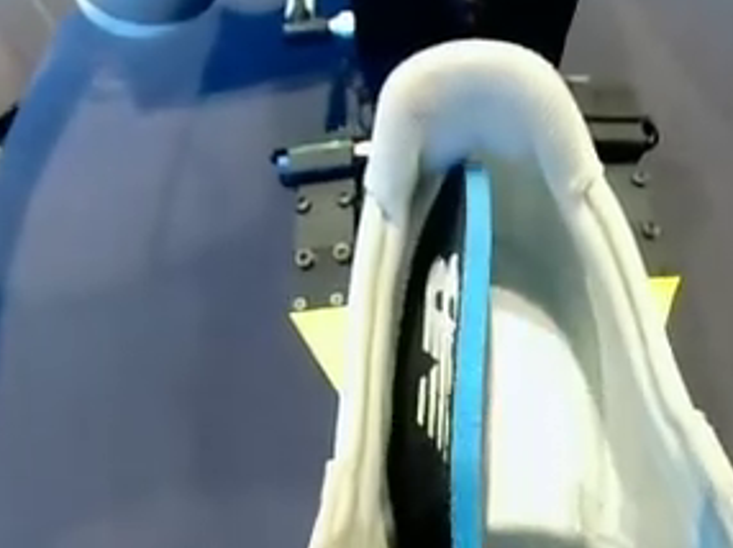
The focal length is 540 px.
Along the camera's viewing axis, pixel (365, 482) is 102 millimetres out.
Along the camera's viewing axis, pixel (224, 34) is 368 millimetres out.
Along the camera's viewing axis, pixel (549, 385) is 128 millimetres out.
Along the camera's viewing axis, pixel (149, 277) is 261 millimetres out.
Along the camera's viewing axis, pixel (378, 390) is 111 millimetres out.
